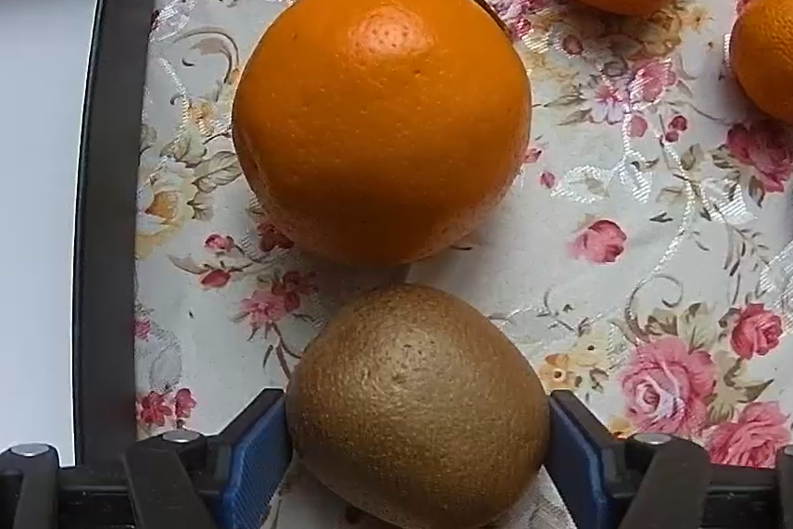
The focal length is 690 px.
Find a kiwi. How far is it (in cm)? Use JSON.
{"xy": [418, 410], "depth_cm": 12.7}
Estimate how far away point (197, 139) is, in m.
0.19
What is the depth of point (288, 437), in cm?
14.0
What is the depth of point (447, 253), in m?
0.18
